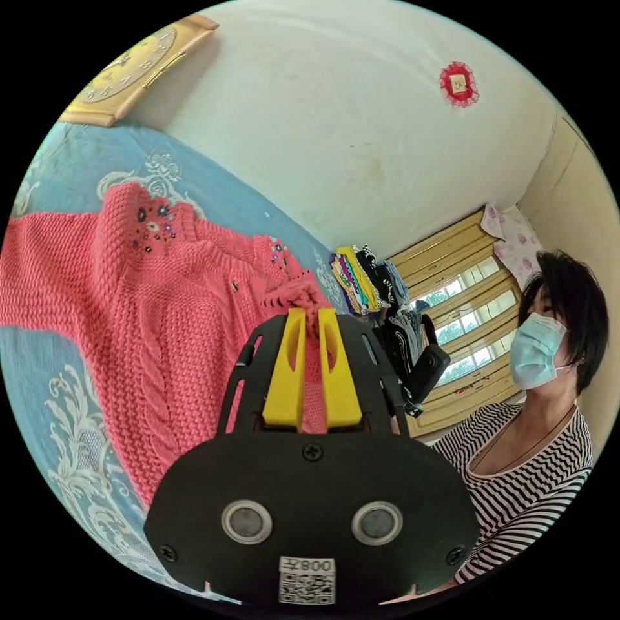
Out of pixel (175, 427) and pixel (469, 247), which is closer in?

pixel (175, 427)

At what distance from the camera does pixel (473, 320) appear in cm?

140 cm

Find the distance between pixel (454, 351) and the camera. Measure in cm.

149 cm

